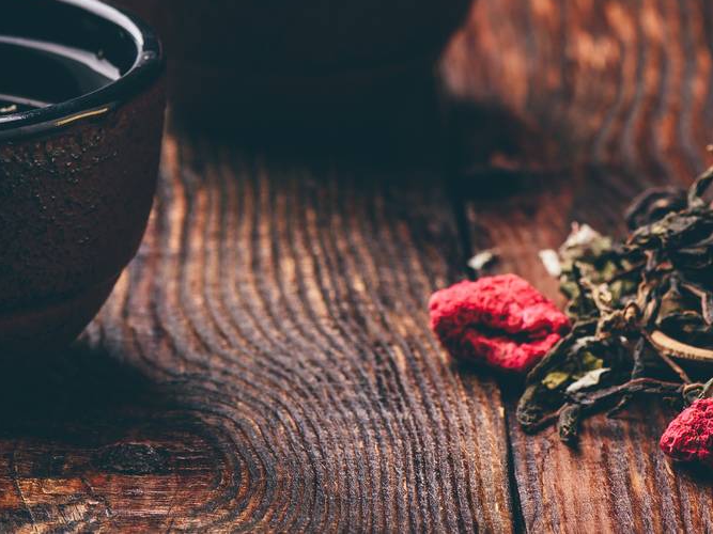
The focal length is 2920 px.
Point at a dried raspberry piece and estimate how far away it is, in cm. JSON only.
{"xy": [496, 323], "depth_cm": 41.4}
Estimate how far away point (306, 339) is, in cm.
42.3
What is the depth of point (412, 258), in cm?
44.6
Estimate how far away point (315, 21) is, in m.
0.458
